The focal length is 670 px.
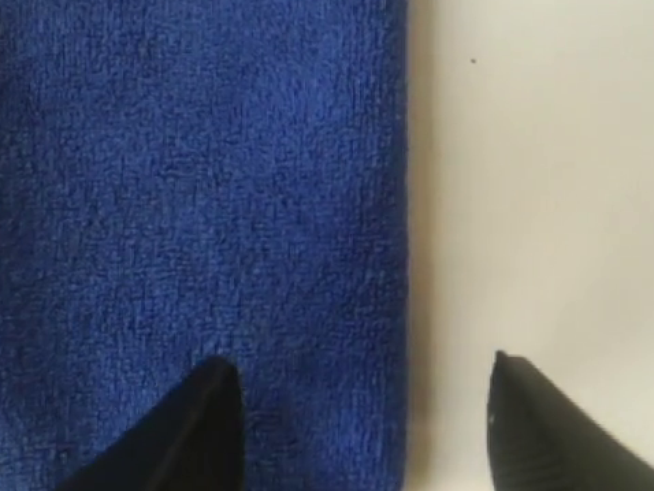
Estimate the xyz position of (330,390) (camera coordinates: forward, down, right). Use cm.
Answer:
(12.9, 2.8, 0.1)

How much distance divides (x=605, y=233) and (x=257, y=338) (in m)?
0.07

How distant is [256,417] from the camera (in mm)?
129

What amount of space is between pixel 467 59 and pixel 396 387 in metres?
0.07

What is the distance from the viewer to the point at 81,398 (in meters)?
0.13

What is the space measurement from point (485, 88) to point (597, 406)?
0.07m

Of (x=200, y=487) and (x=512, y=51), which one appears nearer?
(x=200, y=487)

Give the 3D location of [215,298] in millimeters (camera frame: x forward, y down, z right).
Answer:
(131, 10, -21)

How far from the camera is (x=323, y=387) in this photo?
129 millimetres

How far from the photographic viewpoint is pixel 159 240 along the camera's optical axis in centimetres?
13.2

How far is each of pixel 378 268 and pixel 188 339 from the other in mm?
39

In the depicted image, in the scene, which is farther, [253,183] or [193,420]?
[253,183]

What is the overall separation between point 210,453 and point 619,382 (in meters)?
0.09

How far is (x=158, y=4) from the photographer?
13.2cm

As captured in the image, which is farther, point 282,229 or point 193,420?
point 282,229

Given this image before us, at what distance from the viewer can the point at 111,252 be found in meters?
0.13

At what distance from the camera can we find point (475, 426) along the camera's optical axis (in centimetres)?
14.2

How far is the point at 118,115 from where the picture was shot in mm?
134

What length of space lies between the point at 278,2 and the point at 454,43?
39 mm

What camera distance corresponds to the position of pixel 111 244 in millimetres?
134

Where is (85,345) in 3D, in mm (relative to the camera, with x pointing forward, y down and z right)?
(134, 19, -47)
